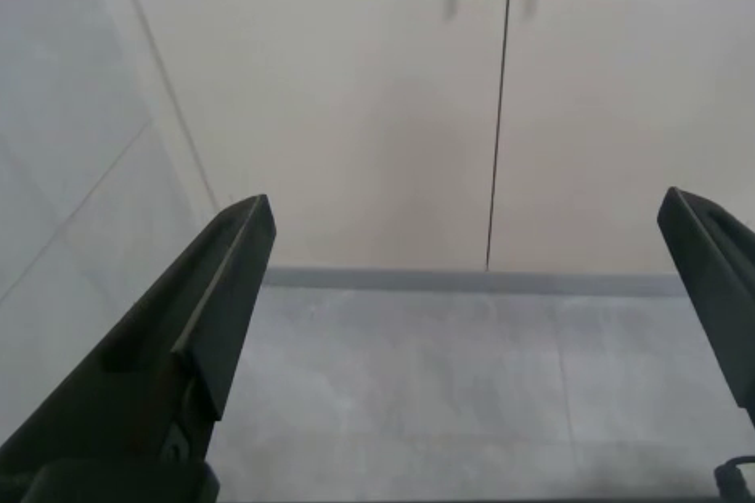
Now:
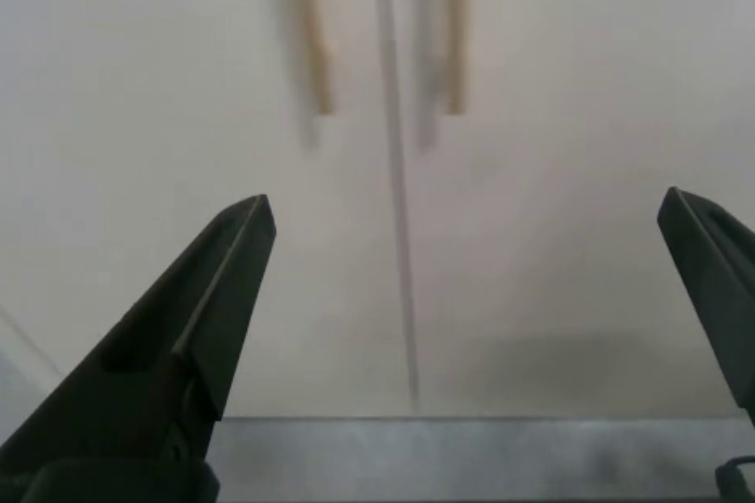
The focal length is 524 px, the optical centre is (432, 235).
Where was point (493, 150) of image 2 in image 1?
[572, 22]
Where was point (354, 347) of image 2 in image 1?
[450, 195]
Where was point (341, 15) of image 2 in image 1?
out of view
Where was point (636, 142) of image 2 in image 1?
[664, 19]
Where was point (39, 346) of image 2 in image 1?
[224, 183]
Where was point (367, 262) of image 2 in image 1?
[474, 113]
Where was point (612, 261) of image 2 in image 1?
[644, 119]
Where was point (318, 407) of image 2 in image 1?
[411, 258]
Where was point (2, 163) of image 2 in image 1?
[256, 21]
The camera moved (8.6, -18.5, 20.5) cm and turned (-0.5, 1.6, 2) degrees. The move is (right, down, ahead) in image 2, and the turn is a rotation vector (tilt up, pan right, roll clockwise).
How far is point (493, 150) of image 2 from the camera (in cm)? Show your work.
Match in image 1: (572, 22)
Lens distortion: small
Corrected for the turn = (572, 22) rotated by (0.5, -1.6, -2) degrees = (549, 14)
Parallax in y = 14 - 150 = -136 px
Pixels from centre = 14 - 235 = -221 px
Depth = (focal length × move down - pixels from centre × move ahead) / parallax = (524 × (-18.5) - (-221) × 20.5) / (-136) = (-9694 - (-4530.5)) / (-136) = -5163.5 / (-136) = 38.0 cm
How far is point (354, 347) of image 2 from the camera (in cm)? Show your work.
Match in image 1: (450, 195)
Lens distortion: small
Corrected for the turn = (450, 195) rotated by (0.5, -1.6, -2) degrees = (434, 190)
Parallax in y = 190 - 347 = -157 px
Pixels from centre = 190 - 235 = -45 px
Depth = (focal length × move down - pixels from centre × move ahead) / parallax = (524 × (-18.5) - (-45) × 20.5) / (-157) = (-9694 - (-922.5)) / (-157) = -8771.5 / (-157) = 55.9 cm
